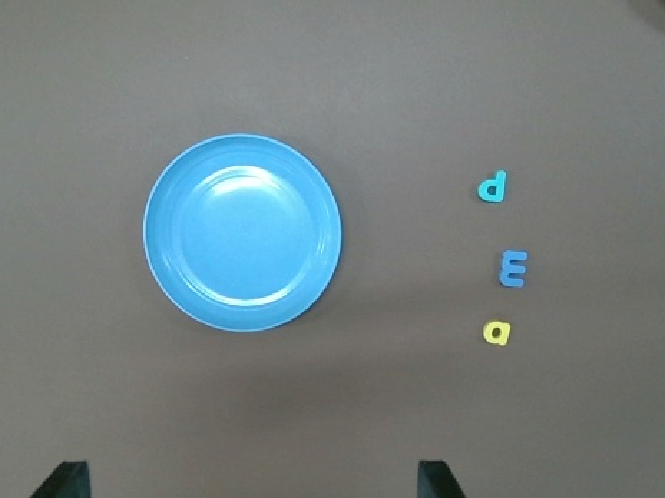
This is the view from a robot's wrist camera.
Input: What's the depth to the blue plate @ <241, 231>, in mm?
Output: 565
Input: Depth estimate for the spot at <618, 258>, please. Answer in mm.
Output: 584
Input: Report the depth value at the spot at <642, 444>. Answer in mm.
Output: 606
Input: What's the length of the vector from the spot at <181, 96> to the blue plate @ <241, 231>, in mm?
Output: 149
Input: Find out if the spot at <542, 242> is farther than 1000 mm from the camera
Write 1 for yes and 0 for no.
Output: 0
